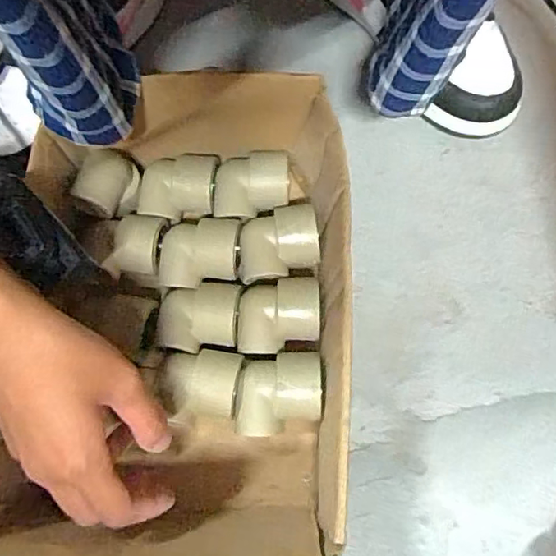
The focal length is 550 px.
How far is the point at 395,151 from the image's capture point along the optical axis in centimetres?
46.5

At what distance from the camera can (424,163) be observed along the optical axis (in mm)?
461

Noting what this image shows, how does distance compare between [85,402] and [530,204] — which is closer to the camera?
[85,402]

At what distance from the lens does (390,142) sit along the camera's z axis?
46.7 centimetres

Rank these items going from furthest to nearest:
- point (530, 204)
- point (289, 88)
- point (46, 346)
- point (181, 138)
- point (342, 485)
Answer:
1. point (530, 204)
2. point (181, 138)
3. point (289, 88)
4. point (342, 485)
5. point (46, 346)

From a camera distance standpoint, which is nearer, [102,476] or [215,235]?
[102,476]

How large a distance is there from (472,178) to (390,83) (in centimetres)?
14.8

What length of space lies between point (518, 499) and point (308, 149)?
0.28 metres

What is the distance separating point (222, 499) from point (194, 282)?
5.83 inches

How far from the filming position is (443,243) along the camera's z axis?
434 millimetres

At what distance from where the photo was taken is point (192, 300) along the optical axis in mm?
376

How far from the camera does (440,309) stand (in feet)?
1.38

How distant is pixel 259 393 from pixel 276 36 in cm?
33.3

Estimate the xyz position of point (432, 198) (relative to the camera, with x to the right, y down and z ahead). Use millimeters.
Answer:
(126, -65, 449)

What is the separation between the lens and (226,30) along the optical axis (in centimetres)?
50.0

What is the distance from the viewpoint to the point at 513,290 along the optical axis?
1.399ft

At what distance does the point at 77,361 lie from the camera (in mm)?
271

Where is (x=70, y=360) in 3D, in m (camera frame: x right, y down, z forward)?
(-0.102, 0.040, 0.269)

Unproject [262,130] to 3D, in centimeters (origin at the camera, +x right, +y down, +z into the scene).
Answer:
(-1.1, -10.8, 39.6)

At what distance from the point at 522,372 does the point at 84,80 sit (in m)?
0.35

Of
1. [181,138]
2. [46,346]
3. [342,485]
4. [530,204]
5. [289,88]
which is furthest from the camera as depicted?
[530,204]

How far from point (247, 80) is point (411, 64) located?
0.370ft

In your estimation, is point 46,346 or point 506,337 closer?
point 46,346
